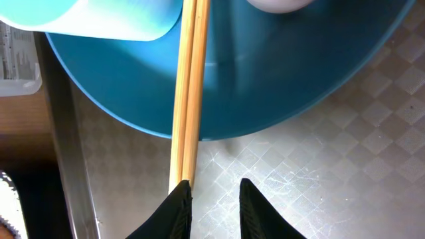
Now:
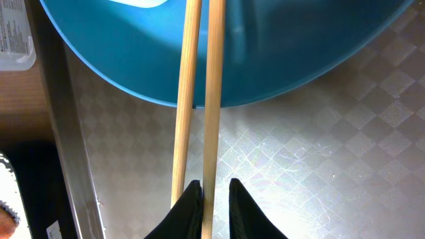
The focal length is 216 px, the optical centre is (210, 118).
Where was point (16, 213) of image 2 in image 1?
[17, 231]
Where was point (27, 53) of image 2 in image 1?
[34, 79]
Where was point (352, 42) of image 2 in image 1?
[327, 85]
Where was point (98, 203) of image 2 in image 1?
[97, 222]
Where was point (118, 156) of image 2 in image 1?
[117, 176]
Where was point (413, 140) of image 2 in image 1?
[393, 166]
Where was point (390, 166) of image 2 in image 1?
[374, 190]
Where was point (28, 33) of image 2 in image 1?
[35, 60]
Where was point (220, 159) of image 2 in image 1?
[214, 181]
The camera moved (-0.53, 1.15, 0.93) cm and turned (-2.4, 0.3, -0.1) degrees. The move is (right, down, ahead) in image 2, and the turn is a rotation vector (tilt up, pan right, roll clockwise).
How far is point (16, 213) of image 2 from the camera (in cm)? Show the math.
In image 1: (17, 231)
Lens distortion: small
Without the rotation = (17, 231) rotated by (2.4, -0.3, 0.1) degrees = (19, 220)
Shift in y = 220 - 213 = 7 px, too small to triangulate
Depth by eye: about 24.1 cm
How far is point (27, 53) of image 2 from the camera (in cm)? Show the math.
In image 1: (34, 79)
Lens distortion: small
Without the rotation = (34, 79) rotated by (2.4, -0.3, 0.1) degrees = (31, 69)
Shift in y = 69 - 53 = 16 px
Pixels from centre = 69 - 118 = -49 px
Depth = (focal length * move down - pixels from centre * move ahead) / shift = (216 * 1.15 - (-49) * 0.93) / 16 = (248.4 - (-45.57)) / 16 = 293.97 / 16 = 18.4 cm
